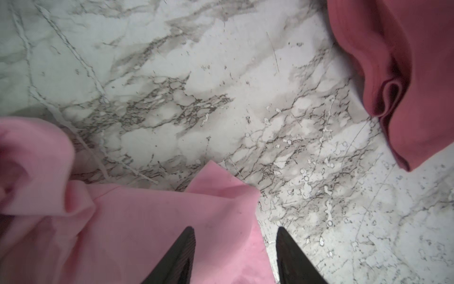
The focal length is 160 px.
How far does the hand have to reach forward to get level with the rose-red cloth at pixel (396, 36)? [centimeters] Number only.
12

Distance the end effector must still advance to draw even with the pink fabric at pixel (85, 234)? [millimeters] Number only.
25

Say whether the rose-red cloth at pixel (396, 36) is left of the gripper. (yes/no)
no

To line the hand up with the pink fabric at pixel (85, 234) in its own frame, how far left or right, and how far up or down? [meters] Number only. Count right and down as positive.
(-0.12, 0.03)

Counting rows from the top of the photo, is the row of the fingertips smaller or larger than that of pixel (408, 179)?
larger

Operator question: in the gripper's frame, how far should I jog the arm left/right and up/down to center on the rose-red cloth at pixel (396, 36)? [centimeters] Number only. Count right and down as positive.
(16, -11)

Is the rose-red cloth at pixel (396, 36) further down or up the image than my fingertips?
up

